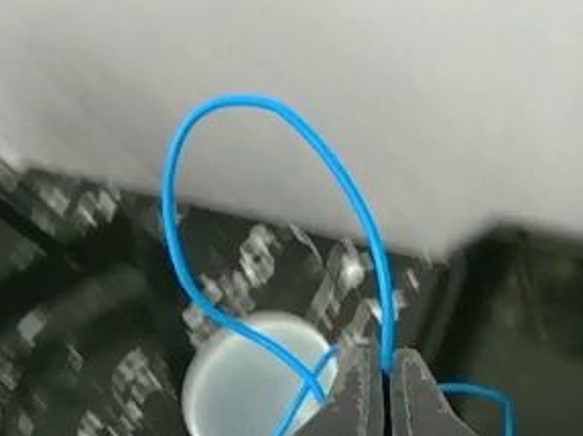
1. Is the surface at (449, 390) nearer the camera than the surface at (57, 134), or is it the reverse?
the surface at (449, 390)
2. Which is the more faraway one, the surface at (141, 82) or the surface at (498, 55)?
the surface at (141, 82)
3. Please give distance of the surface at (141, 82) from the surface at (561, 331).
~0.302 m
